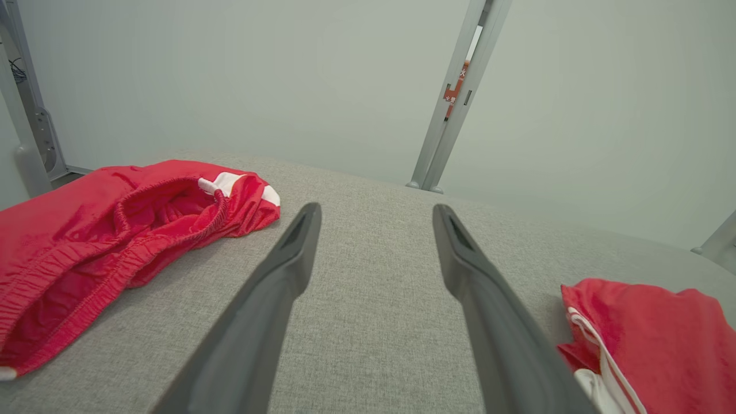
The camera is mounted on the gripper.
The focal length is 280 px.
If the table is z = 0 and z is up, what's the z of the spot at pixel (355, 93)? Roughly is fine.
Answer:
Measured up from the table, the spot at pixel (355, 93) is at 2 inches.
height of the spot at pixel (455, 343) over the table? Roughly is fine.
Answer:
The spot at pixel (455, 343) is 0 inches above the table.
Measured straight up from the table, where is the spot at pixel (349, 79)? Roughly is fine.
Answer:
The spot at pixel (349, 79) is 3 inches above the table.
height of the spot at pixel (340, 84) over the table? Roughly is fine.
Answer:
The spot at pixel (340, 84) is 2 inches above the table.
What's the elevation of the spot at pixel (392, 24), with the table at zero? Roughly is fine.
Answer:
Measured up from the table, the spot at pixel (392, 24) is at 8 inches.
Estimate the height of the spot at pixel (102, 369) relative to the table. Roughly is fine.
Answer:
Relative to the table, the height of the spot at pixel (102, 369) is 0 inches.
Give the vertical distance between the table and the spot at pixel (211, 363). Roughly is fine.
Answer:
Relative to the table, the height of the spot at pixel (211, 363) is 5 inches.
